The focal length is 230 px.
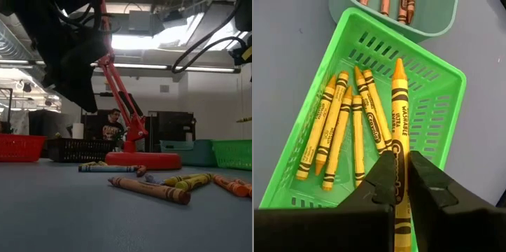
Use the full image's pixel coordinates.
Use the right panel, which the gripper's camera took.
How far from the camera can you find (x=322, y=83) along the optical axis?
154 mm

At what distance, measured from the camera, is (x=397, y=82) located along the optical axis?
4.31 inches

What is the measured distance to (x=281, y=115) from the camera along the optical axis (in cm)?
18.5

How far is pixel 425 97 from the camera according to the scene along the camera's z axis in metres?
0.224

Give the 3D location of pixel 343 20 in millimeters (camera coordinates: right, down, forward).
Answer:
(-24, -71, 153)

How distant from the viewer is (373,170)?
3.24 inches

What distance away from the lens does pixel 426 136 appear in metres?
0.202

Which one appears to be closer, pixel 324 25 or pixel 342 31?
pixel 342 31

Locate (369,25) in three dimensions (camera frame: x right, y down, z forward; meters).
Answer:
(-0.008, -0.072, 0.163)

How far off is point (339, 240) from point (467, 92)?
256 mm

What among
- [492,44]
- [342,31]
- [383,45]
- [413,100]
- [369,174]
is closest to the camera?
[369,174]

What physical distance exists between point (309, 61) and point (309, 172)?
9.5cm

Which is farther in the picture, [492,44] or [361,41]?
[492,44]

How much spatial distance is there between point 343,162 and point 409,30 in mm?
120

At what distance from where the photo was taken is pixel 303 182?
186mm

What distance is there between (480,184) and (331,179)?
0.555 feet

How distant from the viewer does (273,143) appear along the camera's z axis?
181mm
